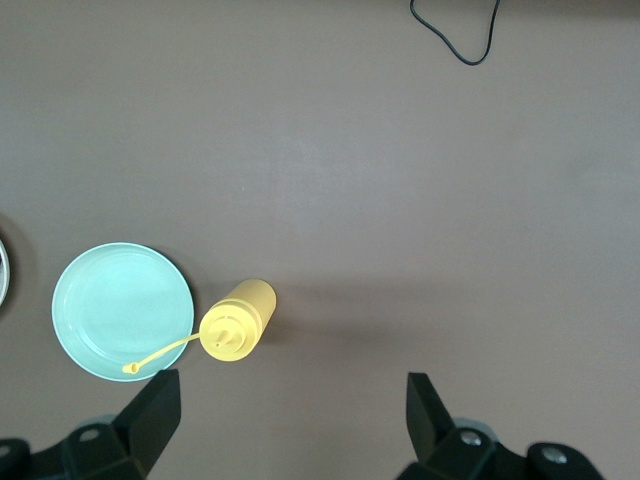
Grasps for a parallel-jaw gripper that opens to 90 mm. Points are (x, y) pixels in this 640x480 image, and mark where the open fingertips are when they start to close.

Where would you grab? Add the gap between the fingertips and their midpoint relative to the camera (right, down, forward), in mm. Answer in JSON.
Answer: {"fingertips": [[201, 304], [263, 349]], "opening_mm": 82, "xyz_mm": [-97, 93, 418]}

